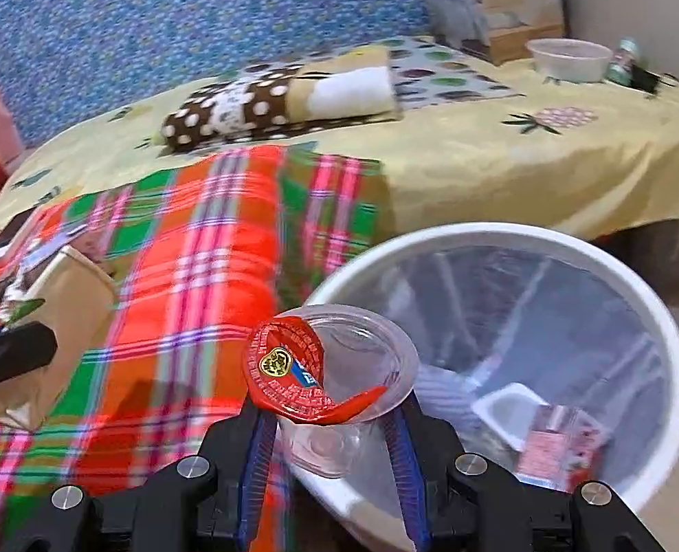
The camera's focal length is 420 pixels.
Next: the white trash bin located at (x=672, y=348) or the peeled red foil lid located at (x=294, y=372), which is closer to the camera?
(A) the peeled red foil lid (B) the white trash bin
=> A
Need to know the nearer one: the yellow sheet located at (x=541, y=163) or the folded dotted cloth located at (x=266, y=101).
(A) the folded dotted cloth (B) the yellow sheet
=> B
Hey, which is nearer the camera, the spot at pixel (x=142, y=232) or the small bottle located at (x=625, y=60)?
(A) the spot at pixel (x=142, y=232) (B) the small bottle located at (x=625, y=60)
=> A
